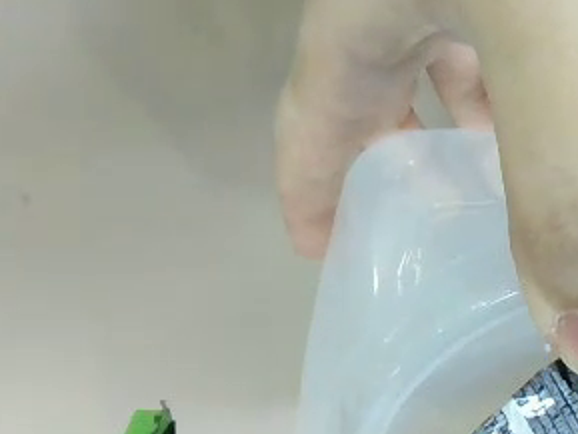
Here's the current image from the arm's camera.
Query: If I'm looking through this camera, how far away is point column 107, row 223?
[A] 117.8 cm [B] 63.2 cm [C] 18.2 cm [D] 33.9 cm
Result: [D] 33.9 cm
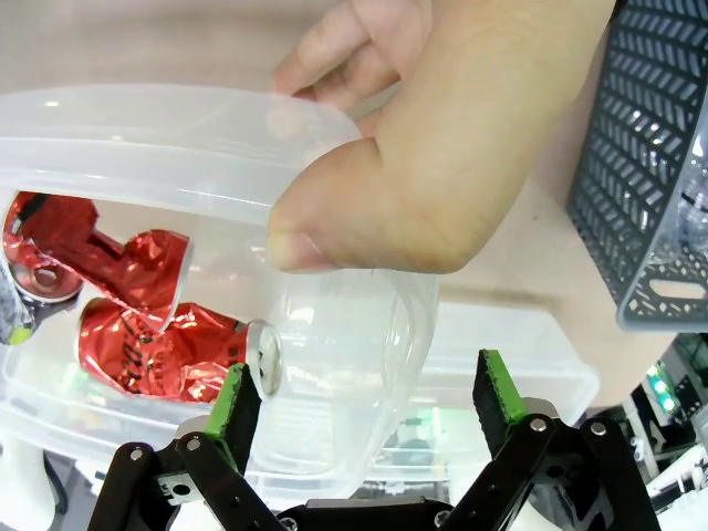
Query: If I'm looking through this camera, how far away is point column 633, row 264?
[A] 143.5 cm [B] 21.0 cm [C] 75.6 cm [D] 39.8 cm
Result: [B] 21.0 cm
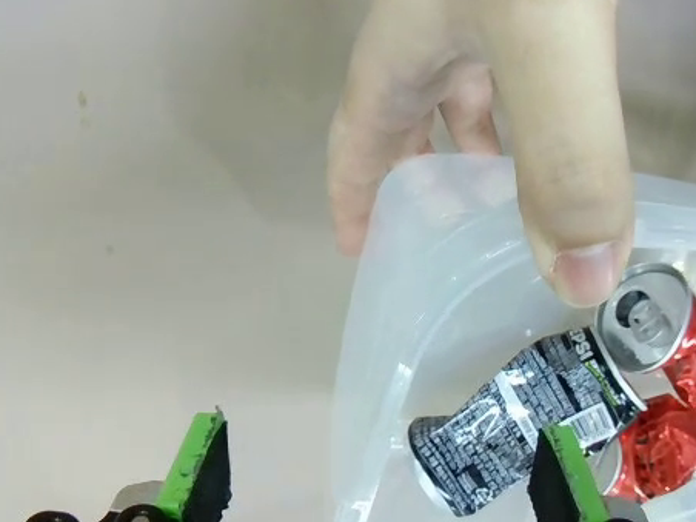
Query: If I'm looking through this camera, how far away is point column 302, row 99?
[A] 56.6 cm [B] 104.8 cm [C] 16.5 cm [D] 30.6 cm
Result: [D] 30.6 cm
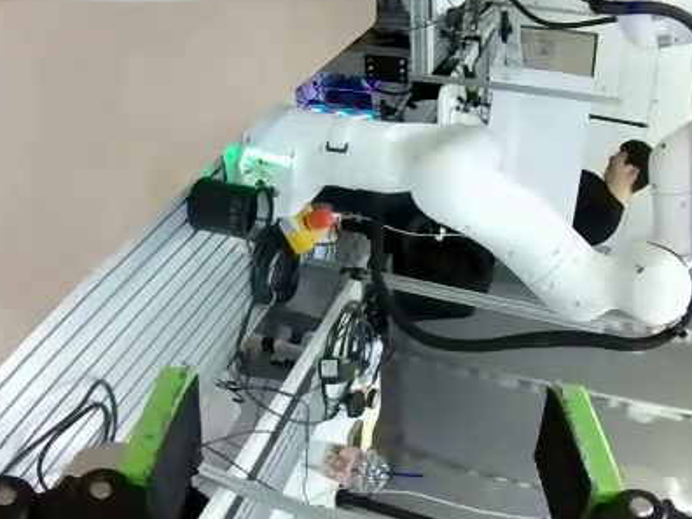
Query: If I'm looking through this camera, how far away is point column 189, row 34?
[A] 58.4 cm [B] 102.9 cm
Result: [A] 58.4 cm
